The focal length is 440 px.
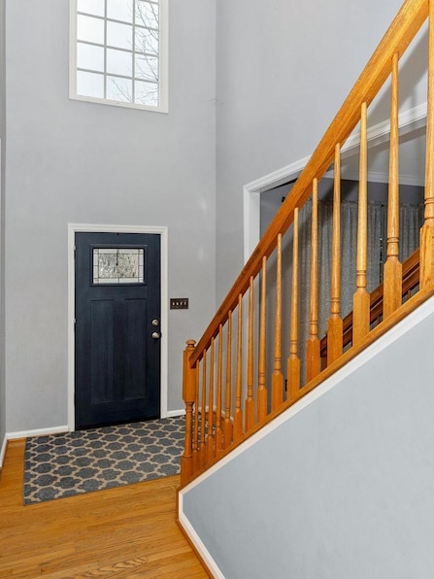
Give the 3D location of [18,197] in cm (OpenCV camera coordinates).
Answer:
(-176, -81, 389)

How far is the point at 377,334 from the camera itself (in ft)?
3.92

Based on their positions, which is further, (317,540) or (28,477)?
(28,477)

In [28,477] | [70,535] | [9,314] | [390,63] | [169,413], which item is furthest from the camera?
[169,413]

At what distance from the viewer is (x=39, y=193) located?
13.0 feet

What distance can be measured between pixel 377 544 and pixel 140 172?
3.90 metres

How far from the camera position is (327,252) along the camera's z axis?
186 inches

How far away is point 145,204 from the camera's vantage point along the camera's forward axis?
4.42 m

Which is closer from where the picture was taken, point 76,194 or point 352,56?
point 352,56

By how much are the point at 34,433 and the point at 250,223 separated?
2758 mm

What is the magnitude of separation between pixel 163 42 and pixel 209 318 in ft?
9.23

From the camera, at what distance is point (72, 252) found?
4.11 meters

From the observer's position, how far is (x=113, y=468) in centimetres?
331

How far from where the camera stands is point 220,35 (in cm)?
455

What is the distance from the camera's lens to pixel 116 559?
226cm

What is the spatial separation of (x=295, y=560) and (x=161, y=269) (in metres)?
3.33

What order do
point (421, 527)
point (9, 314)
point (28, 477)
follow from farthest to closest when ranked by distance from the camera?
point (9, 314) > point (28, 477) > point (421, 527)

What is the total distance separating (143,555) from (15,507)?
1.03 meters

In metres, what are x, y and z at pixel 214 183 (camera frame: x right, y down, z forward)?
(-0.04, -1.11, 4.70)

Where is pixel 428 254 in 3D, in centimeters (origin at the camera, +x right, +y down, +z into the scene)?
(51, -8, 111)

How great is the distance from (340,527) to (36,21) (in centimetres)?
452

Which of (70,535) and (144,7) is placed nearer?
(70,535)

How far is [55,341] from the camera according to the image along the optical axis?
159 inches
